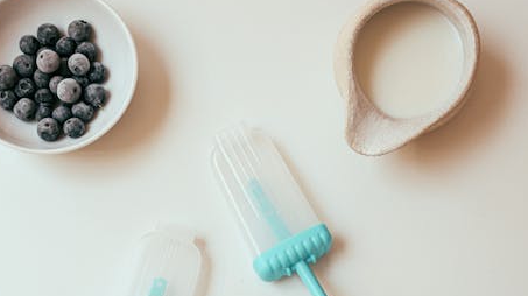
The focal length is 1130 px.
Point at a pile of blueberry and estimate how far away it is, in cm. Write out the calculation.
Position in the image: (54, 80)
Edge pixels: (39, 134), (77, 20)
Span in the image = sqrt((77 - 39)^2 + (134 - 20)^2) = 120 px
Physical span: about 8.1 cm
Depth = focal length * physical span / span in the image = 1130 * 8.1 / 120 = 76.3 cm
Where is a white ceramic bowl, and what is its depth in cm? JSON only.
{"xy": [6, 49], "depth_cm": 77.2}
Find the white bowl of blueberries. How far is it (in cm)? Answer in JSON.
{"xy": [49, 70], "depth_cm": 75.7}
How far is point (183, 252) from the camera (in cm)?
75.8
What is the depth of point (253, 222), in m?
0.76
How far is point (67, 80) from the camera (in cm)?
75.2
